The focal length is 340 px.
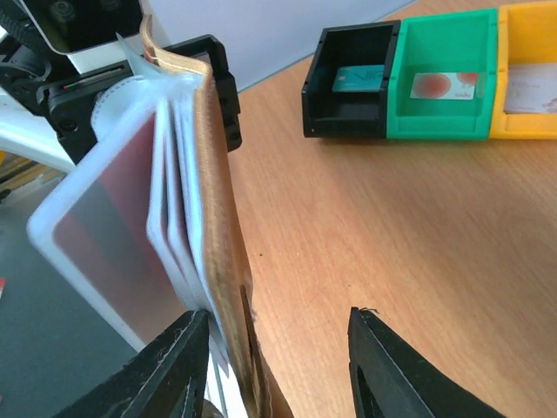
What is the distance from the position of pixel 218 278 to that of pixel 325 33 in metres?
0.547

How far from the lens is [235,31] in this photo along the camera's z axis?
65.7 centimetres

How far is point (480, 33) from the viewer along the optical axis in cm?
46.8

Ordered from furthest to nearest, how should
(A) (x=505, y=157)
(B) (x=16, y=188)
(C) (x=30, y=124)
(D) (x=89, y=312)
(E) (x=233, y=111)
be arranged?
(B) (x=16, y=188)
(D) (x=89, y=312)
(A) (x=505, y=157)
(C) (x=30, y=124)
(E) (x=233, y=111)

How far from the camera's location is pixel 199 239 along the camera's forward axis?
0.270 ft

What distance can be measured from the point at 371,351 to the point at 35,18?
171mm

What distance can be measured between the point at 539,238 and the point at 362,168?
0.220 m

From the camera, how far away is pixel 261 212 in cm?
50.6

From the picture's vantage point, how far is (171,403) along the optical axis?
7.2 cm

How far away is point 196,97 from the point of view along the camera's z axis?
88mm

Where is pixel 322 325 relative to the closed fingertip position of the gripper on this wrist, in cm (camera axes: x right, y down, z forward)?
(5.3, 10.4, 30.2)

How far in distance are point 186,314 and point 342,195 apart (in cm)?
40.8

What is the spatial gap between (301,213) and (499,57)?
30.8 centimetres

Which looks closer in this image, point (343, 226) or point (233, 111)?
point (233, 111)

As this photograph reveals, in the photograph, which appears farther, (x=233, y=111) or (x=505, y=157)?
(x=505, y=157)

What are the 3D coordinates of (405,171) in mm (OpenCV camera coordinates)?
(174, -48, 461)

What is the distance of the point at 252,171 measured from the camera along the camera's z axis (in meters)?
0.552

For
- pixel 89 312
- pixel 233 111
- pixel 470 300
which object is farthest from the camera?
pixel 89 312

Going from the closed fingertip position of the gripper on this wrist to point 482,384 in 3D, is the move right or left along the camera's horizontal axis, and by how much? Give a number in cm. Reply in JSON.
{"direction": "right", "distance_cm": 19.5}

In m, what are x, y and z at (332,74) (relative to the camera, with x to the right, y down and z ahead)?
(0.094, -0.218, 0.565)

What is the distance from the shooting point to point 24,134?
389 mm

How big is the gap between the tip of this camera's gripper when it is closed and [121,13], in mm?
145

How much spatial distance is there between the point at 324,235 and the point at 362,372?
370 millimetres

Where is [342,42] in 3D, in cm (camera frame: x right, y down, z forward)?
(10.7, -26.5, 54.9)

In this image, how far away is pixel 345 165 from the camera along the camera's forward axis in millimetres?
498

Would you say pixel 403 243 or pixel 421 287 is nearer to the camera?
pixel 421 287

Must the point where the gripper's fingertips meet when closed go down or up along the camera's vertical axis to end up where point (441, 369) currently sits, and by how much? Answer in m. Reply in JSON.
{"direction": "down", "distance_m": 0.129}
